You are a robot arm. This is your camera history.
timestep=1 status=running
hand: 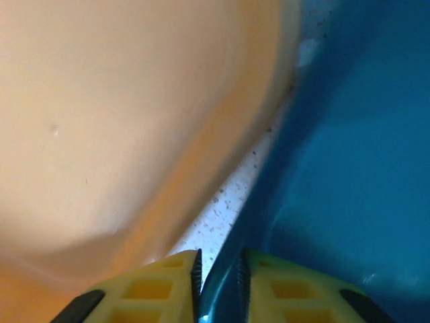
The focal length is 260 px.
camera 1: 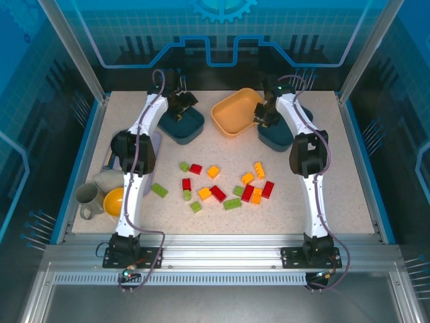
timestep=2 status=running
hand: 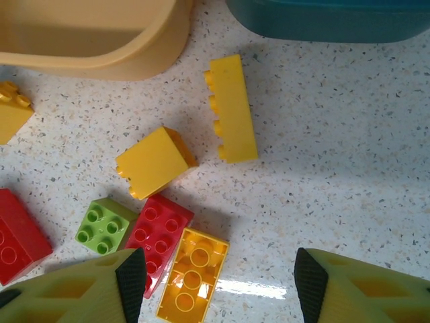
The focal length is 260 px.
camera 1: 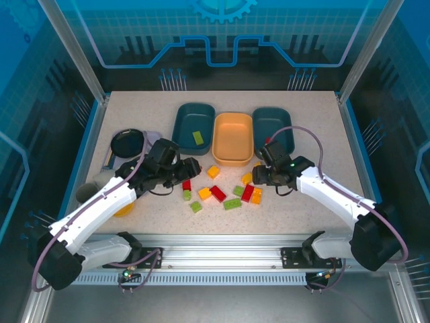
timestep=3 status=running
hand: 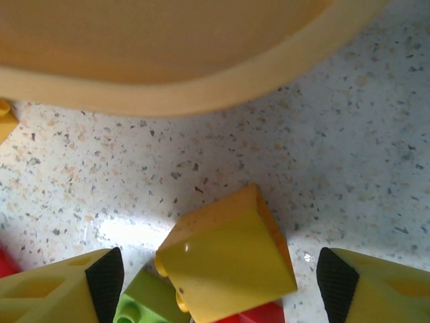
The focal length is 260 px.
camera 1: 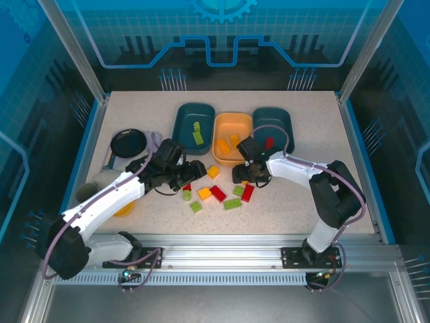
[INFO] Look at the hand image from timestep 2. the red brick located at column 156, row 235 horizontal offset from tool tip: left 42 millimeters
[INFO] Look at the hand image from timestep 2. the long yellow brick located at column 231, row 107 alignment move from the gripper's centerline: right 7 millimeters, up 33 millimeters
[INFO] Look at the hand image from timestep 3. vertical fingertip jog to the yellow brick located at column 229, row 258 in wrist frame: up 6 millimeters
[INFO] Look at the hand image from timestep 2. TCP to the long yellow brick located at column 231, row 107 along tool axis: 88 millimeters
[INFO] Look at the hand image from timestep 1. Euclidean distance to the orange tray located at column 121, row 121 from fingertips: 97 millimeters
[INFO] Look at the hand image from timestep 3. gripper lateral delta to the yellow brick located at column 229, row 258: right 3 millimeters
